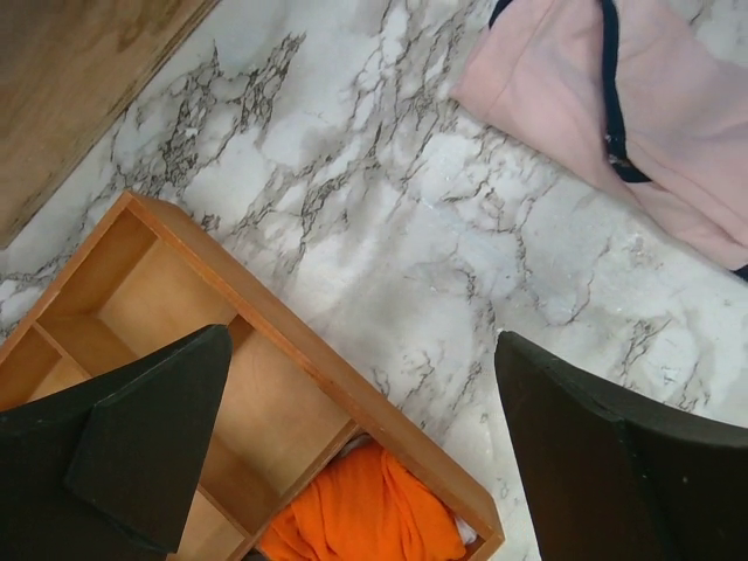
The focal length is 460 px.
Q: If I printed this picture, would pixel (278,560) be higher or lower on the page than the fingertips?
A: lower
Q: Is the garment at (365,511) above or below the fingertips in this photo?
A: below
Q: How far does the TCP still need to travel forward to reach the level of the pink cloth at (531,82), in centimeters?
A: 16.3 cm
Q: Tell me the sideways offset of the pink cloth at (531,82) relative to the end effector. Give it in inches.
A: right: 3.6 in
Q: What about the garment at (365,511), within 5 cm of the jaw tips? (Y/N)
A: N
